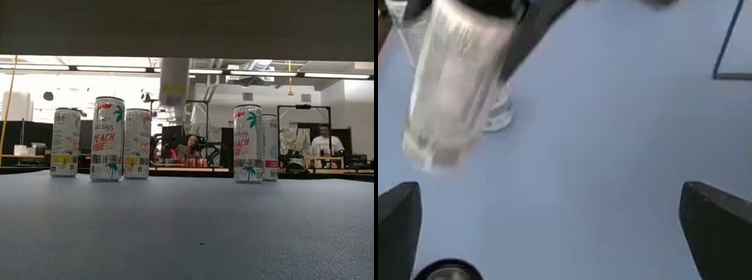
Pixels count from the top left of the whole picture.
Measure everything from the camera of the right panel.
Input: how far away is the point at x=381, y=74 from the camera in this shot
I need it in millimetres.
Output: 689 mm
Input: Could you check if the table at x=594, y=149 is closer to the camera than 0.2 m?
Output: no
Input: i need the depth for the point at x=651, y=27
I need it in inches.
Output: 29.7 in
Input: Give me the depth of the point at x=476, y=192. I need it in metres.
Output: 0.551 m
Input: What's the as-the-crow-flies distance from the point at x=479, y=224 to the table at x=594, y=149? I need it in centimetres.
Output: 18.2 cm
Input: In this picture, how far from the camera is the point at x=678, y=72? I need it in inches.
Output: 27.0 in
